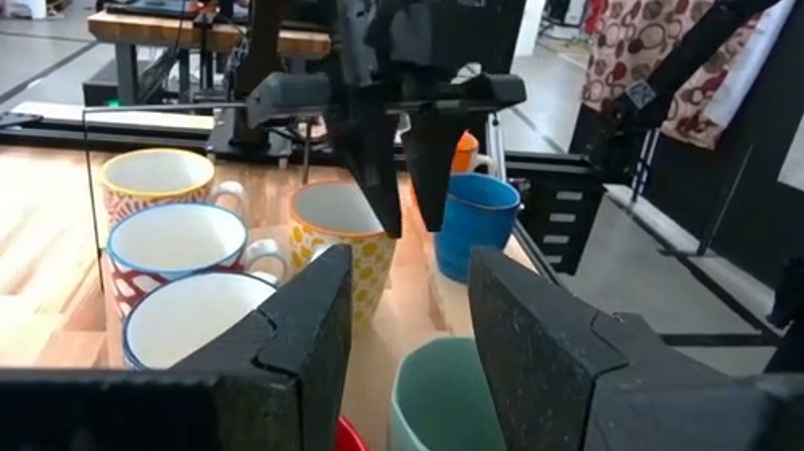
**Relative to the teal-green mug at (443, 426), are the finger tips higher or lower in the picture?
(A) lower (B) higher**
B

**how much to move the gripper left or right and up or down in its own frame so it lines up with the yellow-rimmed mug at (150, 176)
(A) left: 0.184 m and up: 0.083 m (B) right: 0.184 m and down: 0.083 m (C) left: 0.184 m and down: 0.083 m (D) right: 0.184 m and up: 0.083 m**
C

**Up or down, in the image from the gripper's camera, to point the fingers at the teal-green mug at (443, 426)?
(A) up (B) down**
B

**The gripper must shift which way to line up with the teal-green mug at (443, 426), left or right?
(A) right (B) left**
A

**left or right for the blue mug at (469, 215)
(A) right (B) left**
A

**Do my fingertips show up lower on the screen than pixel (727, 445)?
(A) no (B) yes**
A

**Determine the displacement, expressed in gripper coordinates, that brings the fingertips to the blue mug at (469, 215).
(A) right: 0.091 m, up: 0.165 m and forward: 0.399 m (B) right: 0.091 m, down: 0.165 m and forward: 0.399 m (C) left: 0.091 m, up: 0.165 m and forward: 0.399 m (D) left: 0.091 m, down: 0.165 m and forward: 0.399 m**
B

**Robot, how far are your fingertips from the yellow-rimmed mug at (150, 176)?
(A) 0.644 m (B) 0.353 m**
B

